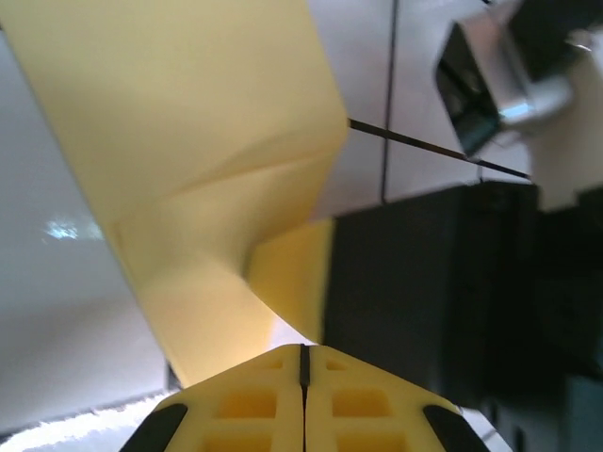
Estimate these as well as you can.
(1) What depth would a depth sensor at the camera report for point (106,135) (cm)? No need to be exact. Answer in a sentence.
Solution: It's 10 centimetres away.
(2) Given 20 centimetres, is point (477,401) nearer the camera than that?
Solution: yep
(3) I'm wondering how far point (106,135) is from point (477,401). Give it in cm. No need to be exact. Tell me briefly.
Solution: Straight line: 12 centimetres.
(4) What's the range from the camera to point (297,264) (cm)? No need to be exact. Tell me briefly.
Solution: Maybe 11 centimetres.
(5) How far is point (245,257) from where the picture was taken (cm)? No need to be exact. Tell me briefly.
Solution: 13 centimetres from the camera.
